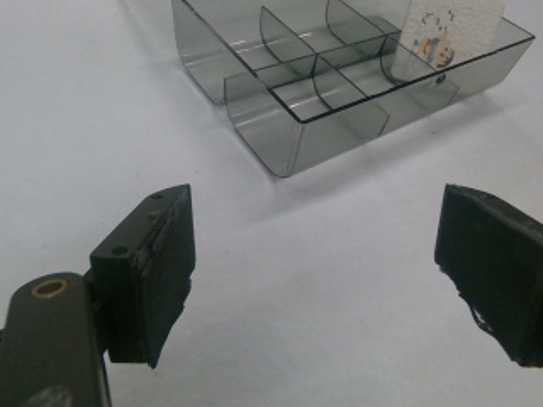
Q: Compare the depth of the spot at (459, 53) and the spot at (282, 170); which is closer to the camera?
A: The spot at (282, 170)
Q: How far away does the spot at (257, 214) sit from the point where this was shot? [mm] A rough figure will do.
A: About 172 millimetres
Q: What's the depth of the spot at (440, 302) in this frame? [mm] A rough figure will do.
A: About 156 millimetres
